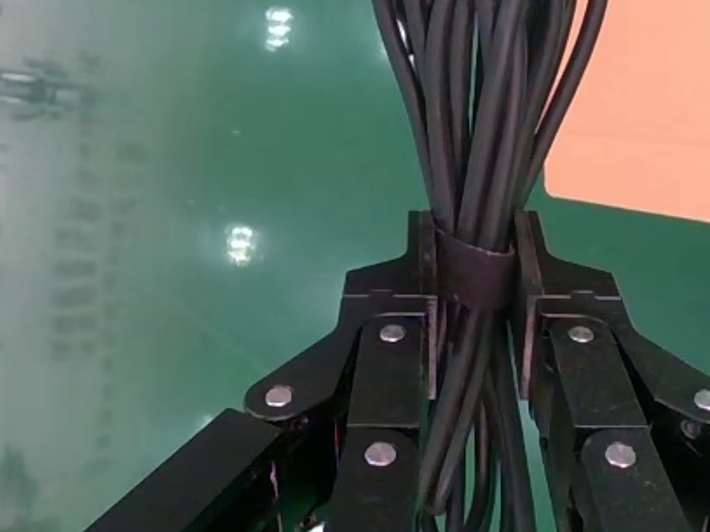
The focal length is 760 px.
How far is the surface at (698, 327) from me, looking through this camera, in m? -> 0.470 meters
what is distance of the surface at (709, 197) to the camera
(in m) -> 0.445 meters
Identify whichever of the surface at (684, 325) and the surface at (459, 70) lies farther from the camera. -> the surface at (684, 325)
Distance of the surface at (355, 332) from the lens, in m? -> 0.127 meters
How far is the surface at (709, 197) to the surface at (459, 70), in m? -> 0.360 meters
